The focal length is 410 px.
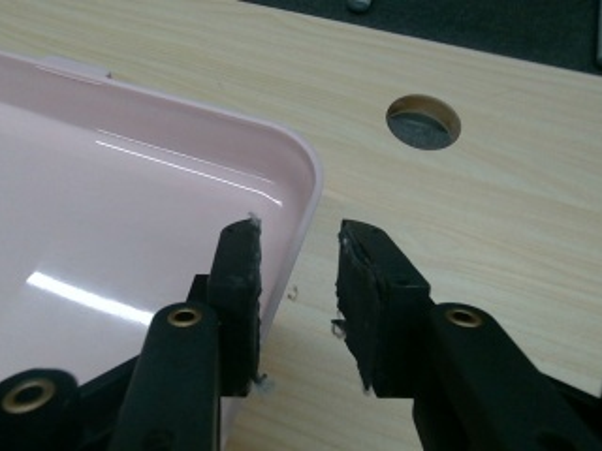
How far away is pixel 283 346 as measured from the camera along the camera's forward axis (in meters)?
0.206

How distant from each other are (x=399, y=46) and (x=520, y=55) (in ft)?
3.849

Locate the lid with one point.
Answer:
[51, 207]

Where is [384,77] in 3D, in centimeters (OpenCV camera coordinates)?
(6.0, -10.7, 30.3)

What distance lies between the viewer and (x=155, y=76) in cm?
29.0

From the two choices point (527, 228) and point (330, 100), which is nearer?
point (527, 228)

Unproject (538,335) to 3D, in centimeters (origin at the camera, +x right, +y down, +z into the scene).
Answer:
(12.0, 5.6, 22.0)

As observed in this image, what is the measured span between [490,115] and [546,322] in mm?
143

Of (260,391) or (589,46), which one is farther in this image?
(589,46)

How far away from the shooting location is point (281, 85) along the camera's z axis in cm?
29.3

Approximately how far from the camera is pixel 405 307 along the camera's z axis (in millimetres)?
78

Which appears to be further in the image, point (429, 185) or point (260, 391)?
point (429, 185)

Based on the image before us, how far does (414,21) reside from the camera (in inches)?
52.03

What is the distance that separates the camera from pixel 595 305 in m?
0.230

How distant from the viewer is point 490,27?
1.327 meters

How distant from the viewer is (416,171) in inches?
10.40

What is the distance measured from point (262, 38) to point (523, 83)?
0.194m

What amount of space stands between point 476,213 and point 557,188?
0.056 metres
